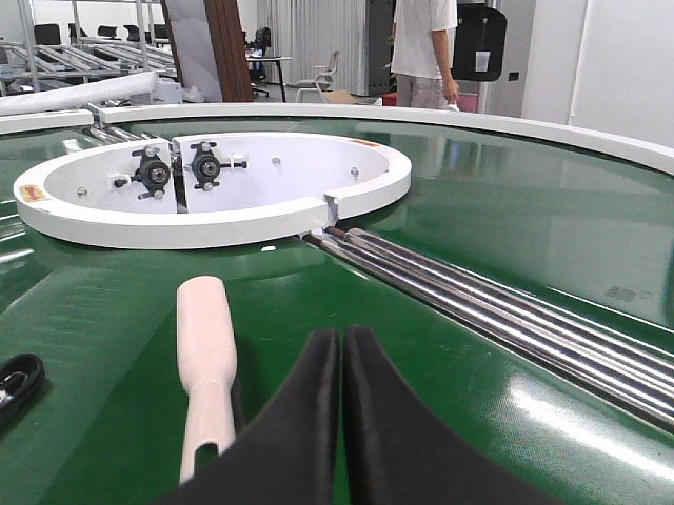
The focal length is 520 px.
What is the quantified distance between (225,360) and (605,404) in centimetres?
27.0

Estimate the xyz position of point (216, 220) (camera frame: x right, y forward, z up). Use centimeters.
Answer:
(-14.8, 63.0, 1.7)

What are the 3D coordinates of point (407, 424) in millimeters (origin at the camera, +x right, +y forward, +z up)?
(10, 79, -29)

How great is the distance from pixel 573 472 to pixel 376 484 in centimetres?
31.1

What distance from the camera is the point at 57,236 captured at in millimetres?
655

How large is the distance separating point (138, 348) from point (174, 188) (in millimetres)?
709

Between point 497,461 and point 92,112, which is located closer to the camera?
point 497,461

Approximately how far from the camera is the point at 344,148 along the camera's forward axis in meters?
1.099

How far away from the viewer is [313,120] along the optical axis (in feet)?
5.349

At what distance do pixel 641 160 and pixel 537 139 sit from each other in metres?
0.303

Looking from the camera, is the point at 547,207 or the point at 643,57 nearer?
the point at 547,207

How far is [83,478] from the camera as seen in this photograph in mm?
315

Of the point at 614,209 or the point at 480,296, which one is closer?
the point at 480,296

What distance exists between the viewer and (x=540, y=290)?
553 mm

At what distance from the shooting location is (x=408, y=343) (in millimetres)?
451

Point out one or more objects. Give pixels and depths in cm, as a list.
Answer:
- broom (205, 357): 33.1 cm

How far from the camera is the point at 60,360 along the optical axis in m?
0.427

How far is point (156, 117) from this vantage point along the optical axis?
156.8 cm
